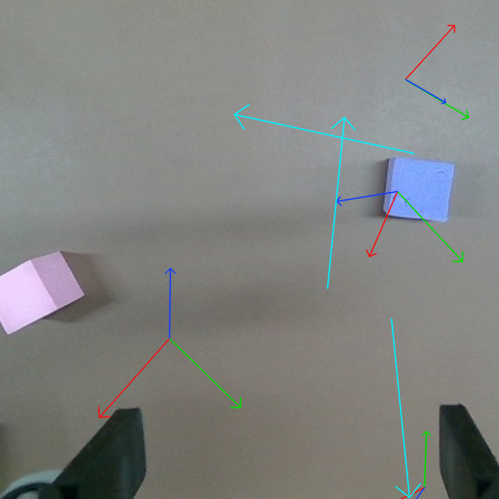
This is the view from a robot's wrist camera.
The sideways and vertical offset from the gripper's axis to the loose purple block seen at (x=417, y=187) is 10.5cm to the right and 6.2cm up.
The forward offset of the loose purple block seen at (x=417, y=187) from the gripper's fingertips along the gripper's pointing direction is 34.7cm.
